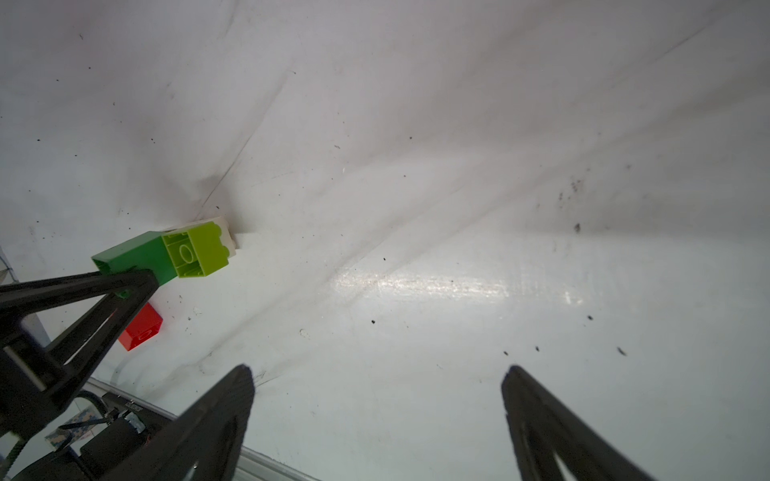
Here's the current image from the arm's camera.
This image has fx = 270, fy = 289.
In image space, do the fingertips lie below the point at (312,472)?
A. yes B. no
B. no
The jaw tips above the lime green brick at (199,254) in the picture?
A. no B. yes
A. no
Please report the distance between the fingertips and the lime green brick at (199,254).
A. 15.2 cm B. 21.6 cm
A. 15.2 cm
